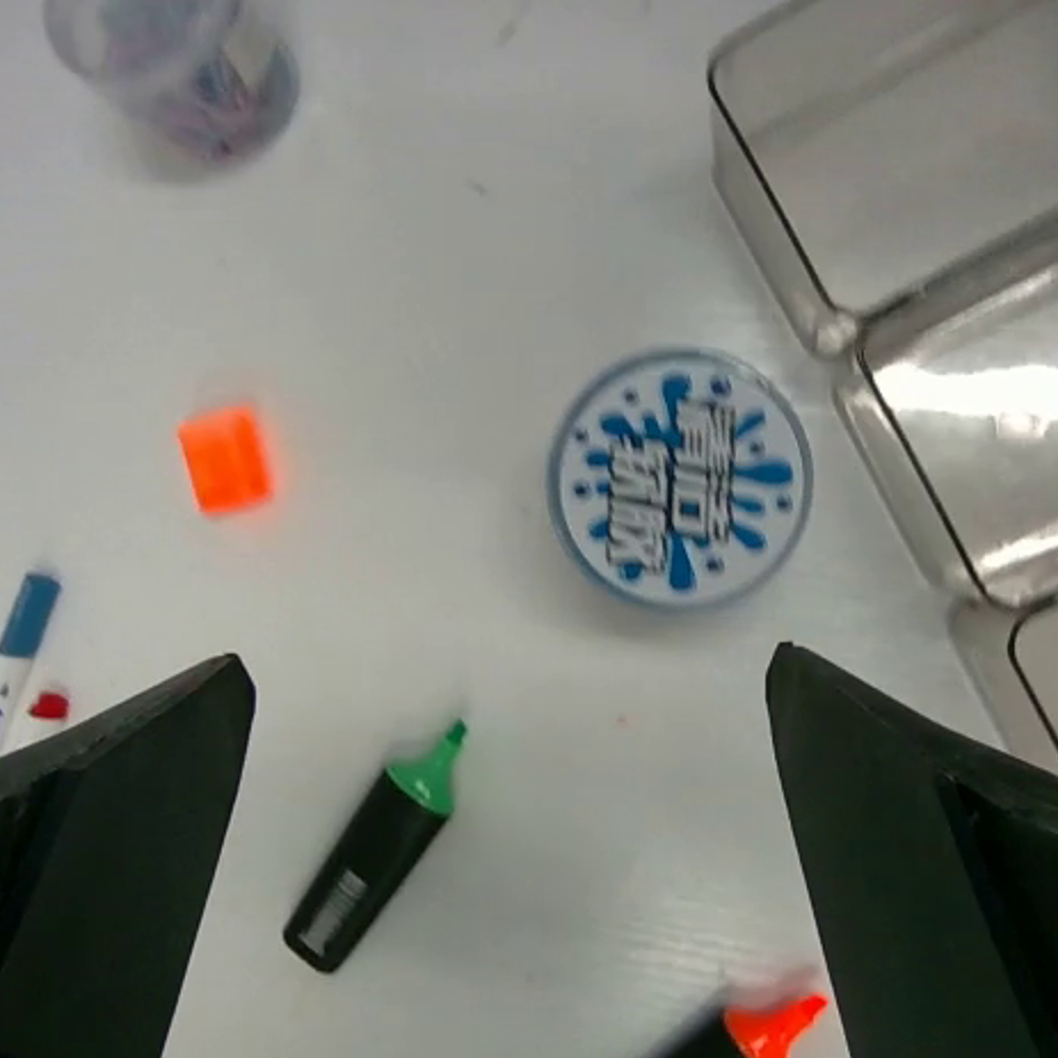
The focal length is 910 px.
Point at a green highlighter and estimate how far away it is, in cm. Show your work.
Location: (375, 846)
Edge pixels: (350, 819), (415, 862)
Apparent size = √((415 − 350)² + (862 − 819)²) = 78 px
True size ≈ 2.6 cm
Depth = focal length × true size / apparent size = 910 × 2.6 / 78 = 30.3 cm
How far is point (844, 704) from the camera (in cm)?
11.4
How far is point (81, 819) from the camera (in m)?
0.10
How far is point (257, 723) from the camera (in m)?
0.32
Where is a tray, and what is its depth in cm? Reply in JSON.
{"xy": [878, 172], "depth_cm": 27.4}
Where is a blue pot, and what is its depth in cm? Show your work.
Location: (679, 476)
Edge pixels: (547, 478), (812, 478)
Apparent size = 812 − 547 = 265 px
True size ≈ 6.4 cm
Depth = focal length × true size / apparent size = 910 × 6.4 / 265 = 22.0 cm
